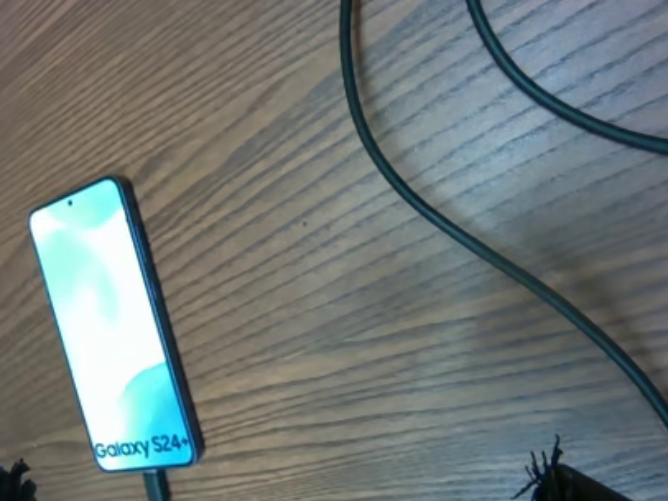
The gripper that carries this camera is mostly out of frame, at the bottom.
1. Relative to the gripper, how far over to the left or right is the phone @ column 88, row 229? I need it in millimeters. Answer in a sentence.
Seen from the wrist camera, the phone @ column 88, row 229 is offset from the fingertips by 105 mm left.
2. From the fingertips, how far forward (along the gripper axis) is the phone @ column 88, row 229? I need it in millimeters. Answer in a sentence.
In the pointing direction, the distance still to close between the jaws and the phone @ column 88, row 229 is 205 mm.
